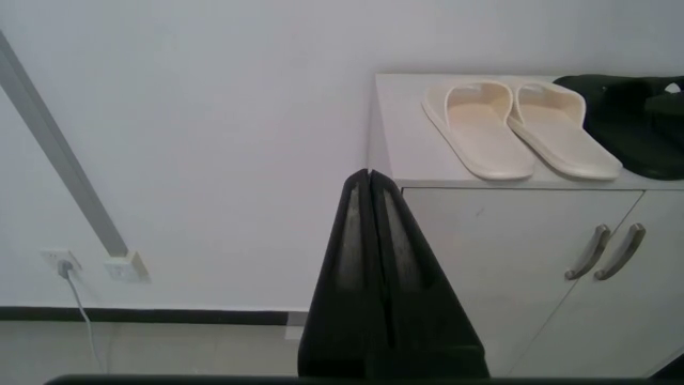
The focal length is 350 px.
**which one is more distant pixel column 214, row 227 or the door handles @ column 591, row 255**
pixel column 214, row 227

